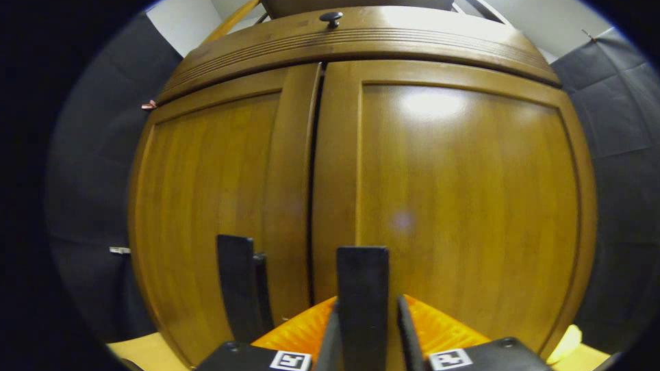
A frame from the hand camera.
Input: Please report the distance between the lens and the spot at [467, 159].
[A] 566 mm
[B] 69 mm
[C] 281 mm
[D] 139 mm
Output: D
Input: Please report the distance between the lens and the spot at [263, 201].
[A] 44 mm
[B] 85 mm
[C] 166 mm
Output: C
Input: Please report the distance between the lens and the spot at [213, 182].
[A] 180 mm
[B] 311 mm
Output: A
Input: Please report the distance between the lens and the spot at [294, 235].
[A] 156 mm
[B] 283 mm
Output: A
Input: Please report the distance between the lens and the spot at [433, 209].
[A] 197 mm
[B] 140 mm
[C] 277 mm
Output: B
